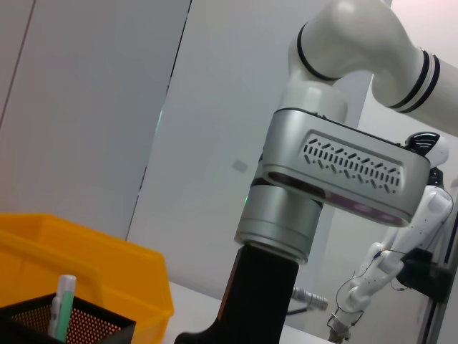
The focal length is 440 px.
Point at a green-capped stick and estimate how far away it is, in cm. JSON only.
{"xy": [61, 304], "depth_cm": 33.7}
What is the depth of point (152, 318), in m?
0.49
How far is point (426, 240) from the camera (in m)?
1.87
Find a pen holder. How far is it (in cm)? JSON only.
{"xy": [72, 326], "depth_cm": 34.9}
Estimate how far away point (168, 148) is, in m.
0.94
